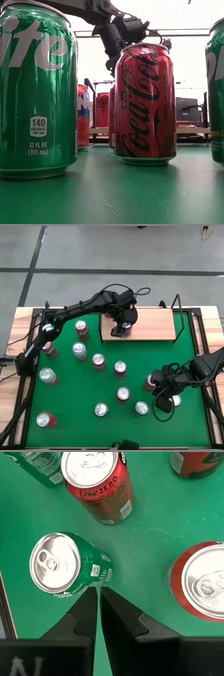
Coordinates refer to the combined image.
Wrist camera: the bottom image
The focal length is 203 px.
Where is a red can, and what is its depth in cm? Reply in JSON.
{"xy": [216, 579], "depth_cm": 14.8}
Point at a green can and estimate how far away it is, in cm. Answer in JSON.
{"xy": [68, 567], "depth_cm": 18.4}
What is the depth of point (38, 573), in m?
0.191
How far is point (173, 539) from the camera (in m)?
0.271
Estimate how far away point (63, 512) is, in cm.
32.6
